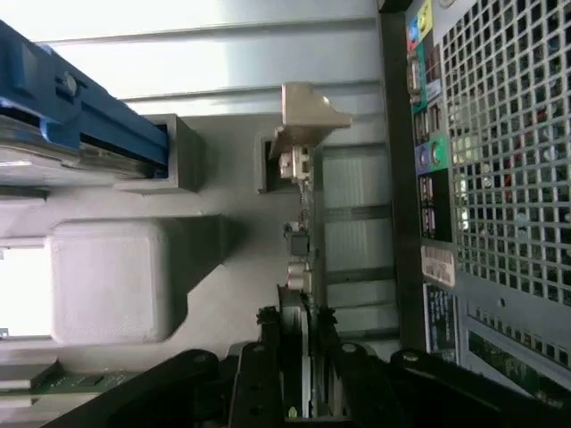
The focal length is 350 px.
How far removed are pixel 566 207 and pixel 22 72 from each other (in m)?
0.14

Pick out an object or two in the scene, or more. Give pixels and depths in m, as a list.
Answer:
- silver end bracket (308,111): 0.109 m
- blue rail (72,117): 0.093 m

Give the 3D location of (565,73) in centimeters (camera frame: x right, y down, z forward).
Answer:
(7.8, -4.1, 9.7)

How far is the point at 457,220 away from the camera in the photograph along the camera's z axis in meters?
0.16

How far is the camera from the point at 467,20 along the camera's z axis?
14.4 centimetres

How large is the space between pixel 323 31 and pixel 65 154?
172 mm

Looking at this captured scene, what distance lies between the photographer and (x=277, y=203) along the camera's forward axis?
216 mm

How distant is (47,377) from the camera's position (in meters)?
0.20

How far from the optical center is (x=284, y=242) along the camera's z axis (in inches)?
8.51

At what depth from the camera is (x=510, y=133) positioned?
12.1 centimetres

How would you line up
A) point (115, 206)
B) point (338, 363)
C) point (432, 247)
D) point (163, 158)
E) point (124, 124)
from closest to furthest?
point (338, 363) → point (124, 124) → point (163, 158) → point (432, 247) → point (115, 206)

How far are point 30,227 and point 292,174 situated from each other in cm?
17.1

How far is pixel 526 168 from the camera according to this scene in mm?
115

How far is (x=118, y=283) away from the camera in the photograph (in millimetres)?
75

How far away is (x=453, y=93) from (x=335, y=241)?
0.10 meters

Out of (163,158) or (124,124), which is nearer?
(124,124)

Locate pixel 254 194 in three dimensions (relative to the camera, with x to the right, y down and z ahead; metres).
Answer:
(-0.018, -0.014, 0.215)

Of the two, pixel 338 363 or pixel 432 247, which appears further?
pixel 432 247
